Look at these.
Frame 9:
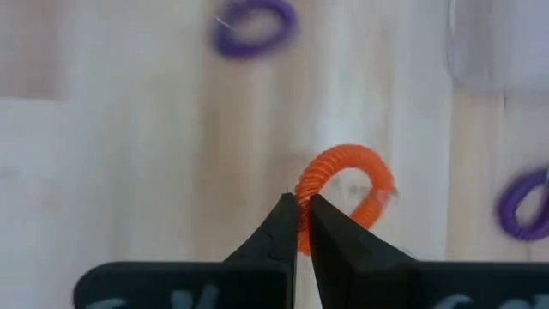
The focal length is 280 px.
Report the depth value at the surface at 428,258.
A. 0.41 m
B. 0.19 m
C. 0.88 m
B

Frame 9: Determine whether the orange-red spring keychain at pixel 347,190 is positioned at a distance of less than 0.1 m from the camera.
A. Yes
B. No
B

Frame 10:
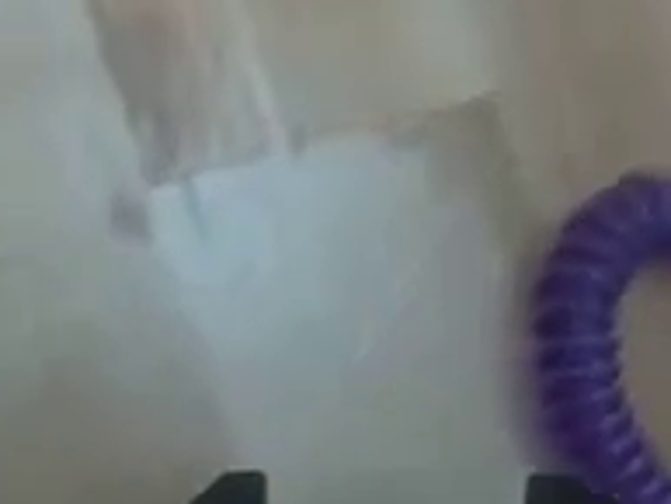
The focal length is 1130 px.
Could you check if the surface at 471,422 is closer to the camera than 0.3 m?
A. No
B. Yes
B

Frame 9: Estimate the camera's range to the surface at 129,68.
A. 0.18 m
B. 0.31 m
A

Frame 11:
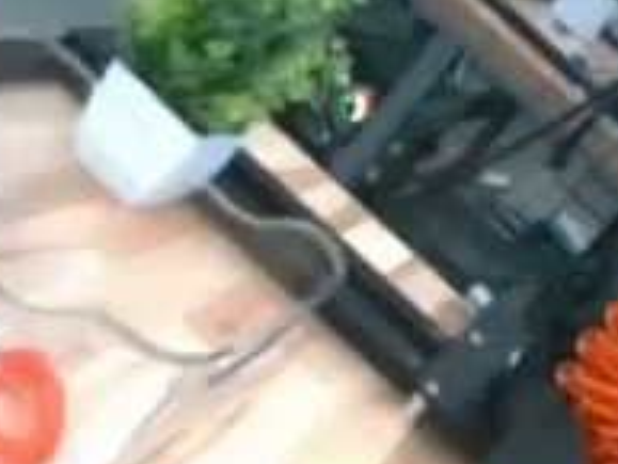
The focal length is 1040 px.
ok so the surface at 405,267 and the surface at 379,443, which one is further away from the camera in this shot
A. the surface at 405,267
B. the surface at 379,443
A

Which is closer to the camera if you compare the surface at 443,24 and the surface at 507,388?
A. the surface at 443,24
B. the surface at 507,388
B

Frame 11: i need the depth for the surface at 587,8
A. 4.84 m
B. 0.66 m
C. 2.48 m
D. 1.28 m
C

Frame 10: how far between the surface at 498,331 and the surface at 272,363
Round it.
0.03 m

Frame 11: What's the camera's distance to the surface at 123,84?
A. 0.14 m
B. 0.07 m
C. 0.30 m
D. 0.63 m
D

